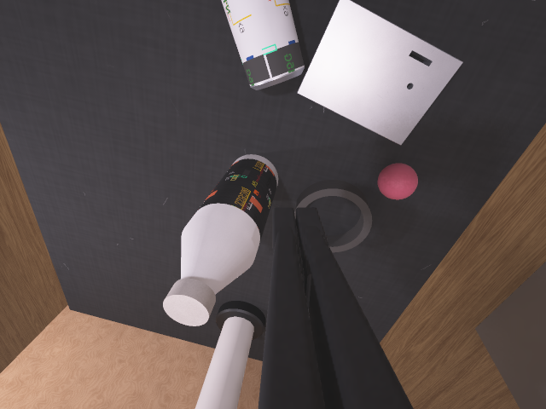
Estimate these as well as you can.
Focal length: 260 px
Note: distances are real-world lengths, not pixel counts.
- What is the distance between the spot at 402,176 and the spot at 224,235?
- 0.190 m.
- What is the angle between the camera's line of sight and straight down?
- 32°.
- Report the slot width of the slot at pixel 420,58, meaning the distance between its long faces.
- 0.004 m.
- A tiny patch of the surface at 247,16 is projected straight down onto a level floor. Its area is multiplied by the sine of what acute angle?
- 79°.
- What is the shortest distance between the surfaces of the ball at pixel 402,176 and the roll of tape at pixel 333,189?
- 0.020 m.
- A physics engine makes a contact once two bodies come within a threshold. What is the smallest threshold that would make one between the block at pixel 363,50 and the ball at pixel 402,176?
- 0.021 m.
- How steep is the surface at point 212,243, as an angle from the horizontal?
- 65°.
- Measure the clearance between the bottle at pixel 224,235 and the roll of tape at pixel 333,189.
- 0.031 m.
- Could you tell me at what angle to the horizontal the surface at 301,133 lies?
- 0°.
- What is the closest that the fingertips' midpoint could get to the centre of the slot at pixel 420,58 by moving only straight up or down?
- 0.111 m.
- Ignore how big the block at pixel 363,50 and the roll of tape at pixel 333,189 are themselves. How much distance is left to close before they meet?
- 0.067 m.
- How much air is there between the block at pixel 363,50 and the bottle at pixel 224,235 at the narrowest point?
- 0.084 m.
